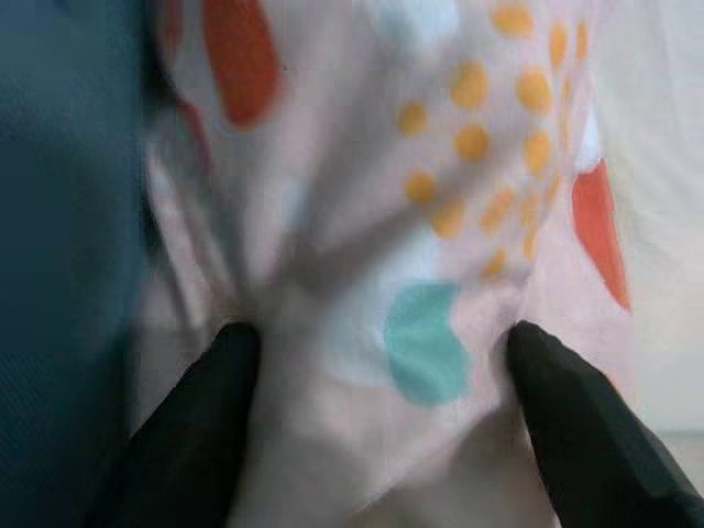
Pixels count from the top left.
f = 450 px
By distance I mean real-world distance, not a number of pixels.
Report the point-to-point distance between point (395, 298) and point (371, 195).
1.8 cm.
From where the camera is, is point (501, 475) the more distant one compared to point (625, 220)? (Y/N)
N.
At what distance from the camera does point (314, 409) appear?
7.6 cm.
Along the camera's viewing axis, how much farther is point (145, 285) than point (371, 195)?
2.7 cm.
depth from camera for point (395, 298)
7.7 cm.
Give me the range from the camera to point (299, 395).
7.8 cm.
